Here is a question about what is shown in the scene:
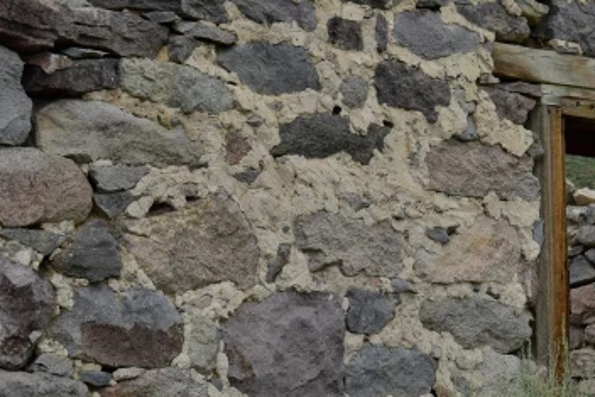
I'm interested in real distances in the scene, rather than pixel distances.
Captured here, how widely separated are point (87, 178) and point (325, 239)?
756mm

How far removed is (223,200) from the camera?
3981 millimetres

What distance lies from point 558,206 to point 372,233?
30.6 inches

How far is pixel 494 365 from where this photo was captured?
4.36 metres

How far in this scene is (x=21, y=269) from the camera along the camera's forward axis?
3.66 metres

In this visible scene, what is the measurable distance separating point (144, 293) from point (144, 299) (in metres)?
0.02

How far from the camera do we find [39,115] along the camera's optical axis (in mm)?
3798

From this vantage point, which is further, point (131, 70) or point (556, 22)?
point (556, 22)

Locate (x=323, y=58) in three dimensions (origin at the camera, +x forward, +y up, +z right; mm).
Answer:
(4226, 439, 82)

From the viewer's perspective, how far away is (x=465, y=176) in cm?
442

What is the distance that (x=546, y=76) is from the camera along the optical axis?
4.65 metres

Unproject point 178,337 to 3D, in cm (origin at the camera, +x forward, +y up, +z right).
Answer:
(385, -39, -33)

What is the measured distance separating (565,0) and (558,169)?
622 millimetres

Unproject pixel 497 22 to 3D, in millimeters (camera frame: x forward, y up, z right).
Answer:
(4566, 601, 682)

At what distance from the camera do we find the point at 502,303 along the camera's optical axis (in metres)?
4.42

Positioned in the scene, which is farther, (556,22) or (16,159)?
(556,22)

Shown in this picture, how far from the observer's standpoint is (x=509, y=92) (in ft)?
14.9

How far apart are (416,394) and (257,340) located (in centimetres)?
58

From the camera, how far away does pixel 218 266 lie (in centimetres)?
394

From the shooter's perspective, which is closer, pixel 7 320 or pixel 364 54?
pixel 7 320

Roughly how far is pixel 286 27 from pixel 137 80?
0.54m
